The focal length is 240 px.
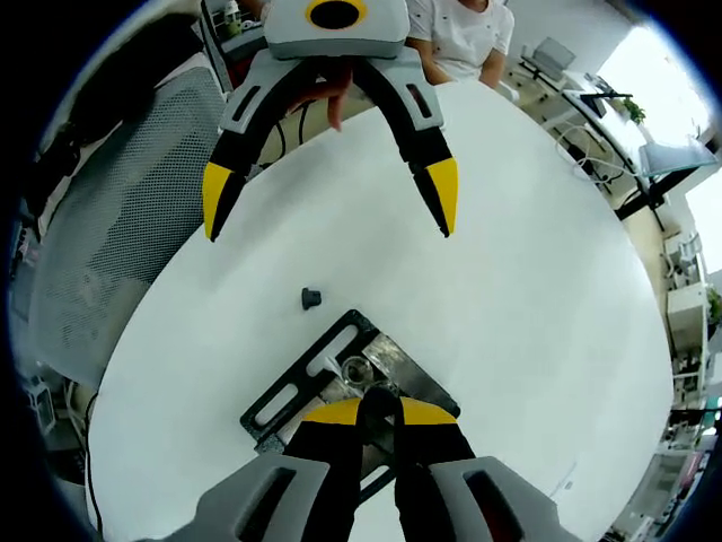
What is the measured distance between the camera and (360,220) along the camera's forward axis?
0.22 m

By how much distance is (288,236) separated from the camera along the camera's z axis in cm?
21.1

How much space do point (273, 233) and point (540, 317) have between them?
0.963 ft

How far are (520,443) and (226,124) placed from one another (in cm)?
37.6

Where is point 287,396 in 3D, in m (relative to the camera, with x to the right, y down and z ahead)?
(-0.070, 0.092, 0.174)

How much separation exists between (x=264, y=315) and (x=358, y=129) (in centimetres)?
24.1

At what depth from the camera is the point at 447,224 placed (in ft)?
0.47

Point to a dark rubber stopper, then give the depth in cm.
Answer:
[378,402], 12.0 cm

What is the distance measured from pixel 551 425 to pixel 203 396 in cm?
37.7

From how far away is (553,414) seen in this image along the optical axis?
190mm

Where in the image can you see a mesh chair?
(125, 216)

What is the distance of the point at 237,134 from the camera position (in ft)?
0.34

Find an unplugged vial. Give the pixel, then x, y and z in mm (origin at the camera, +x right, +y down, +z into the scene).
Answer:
(358, 368), at (-9, 53, 146)

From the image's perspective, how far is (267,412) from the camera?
0.17 meters

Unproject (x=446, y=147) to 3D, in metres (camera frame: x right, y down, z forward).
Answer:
(0.046, -0.085, 0.125)

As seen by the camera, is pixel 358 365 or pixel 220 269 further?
pixel 220 269

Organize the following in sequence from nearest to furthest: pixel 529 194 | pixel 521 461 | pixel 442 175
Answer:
pixel 442 175 → pixel 521 461 → pixel 529 194

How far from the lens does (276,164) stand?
9.04 inches

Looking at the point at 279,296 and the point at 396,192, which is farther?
the point at 396,192

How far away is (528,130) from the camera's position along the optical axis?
303mm
